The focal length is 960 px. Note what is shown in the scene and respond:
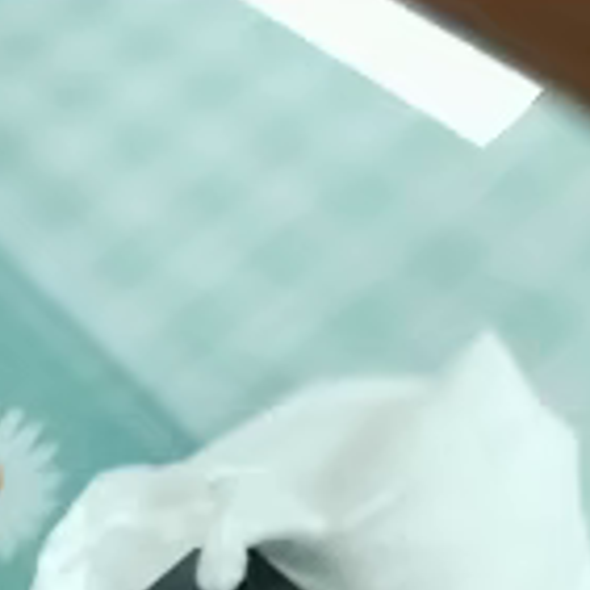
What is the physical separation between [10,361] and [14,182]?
0.503ft

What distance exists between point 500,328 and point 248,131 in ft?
0.777

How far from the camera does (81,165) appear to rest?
725 millimetres

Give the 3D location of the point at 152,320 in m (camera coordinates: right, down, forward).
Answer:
(-0.097, 0.017, 0.653)

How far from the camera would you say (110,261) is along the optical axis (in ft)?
2.233

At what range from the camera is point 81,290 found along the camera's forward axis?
0.671 metres

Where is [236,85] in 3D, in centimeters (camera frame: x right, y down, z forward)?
(-4.5, -15.7, 74.0)

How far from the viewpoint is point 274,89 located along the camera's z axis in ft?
2.407

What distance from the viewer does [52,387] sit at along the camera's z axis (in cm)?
63.7

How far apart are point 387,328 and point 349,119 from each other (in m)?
0.170

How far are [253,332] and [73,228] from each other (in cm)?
16.4

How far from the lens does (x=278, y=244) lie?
0.671m

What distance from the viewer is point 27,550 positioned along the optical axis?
0.583m

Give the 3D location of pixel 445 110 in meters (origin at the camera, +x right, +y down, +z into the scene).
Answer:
(0.105, -0.129, 0.708)

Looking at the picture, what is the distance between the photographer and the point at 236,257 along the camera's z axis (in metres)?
0.671

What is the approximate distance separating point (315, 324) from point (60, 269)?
0.625ft

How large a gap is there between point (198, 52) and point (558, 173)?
286mm

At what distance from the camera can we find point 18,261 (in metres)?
0.690
